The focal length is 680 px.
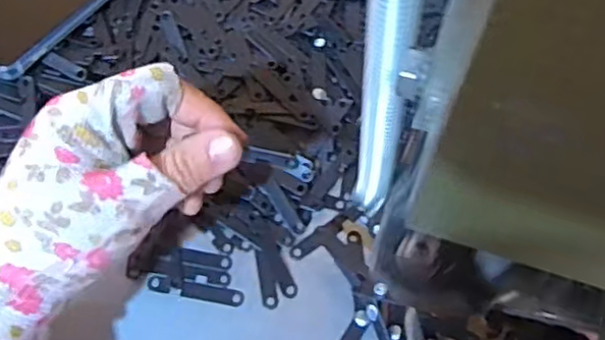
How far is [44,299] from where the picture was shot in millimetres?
273

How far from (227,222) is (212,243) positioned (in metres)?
0.015

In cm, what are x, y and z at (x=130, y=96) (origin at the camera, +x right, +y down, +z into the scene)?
(-6.9, -3.0, 27.1)

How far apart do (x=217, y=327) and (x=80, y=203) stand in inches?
5.13

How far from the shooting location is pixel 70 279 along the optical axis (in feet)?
0.892

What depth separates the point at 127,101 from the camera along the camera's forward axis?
271 mm

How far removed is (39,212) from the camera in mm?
261

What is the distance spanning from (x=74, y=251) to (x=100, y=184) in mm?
28

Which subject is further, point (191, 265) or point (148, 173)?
point (191, 265)

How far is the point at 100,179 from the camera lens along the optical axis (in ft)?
0.871

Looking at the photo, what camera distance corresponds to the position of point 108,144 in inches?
10.84

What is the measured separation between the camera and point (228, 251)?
37.9cm

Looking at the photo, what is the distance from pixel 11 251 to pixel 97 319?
0.107m

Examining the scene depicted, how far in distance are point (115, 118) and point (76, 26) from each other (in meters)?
0.173

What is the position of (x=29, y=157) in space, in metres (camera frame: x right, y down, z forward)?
(-0.108, -0.005, 0.266)

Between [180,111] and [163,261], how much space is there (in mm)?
122

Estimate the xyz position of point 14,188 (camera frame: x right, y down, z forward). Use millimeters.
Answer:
(-113, 7, 265)

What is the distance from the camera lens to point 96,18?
0.423 meters

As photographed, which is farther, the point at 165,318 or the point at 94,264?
the point at 165,318

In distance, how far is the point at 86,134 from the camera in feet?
0.885
